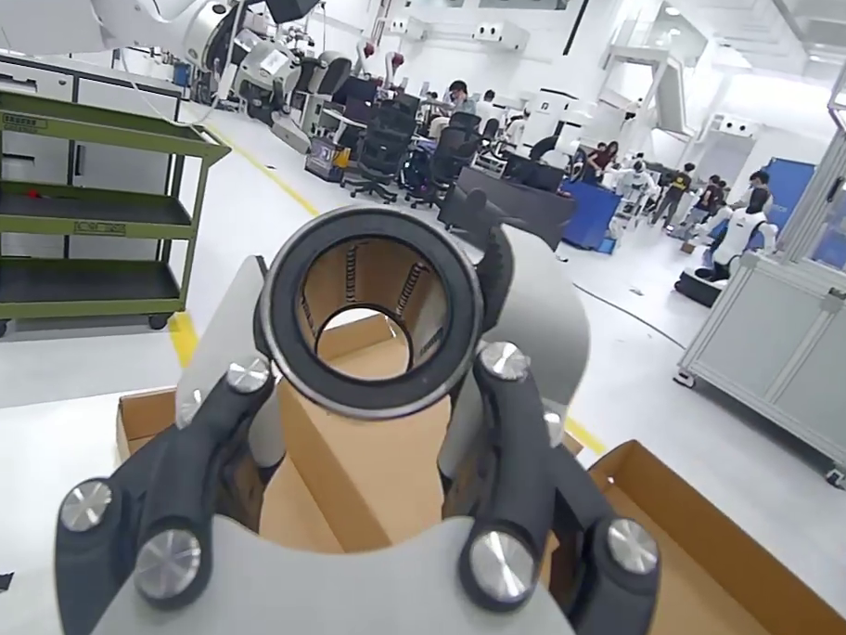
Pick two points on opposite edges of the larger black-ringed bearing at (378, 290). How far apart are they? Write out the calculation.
Real size: about 4.8 cm
Edge pixels: (340, 413), (402, 213)
Apparent size = sqrt((402 - 340)^2 + (413 - 213)^2) = 209 px
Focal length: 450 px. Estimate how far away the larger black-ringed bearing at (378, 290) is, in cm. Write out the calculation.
Depth = focal length * real size / apparent size = 450 * 4.8 / 209 = 10.3 cm
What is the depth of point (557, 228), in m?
3.495
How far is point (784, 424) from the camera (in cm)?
202.6
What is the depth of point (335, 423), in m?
0.571
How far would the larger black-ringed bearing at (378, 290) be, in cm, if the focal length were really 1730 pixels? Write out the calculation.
Depth = focal length * real size / apparent size = 1730 * 4.8 / 209 = 39.7 cm
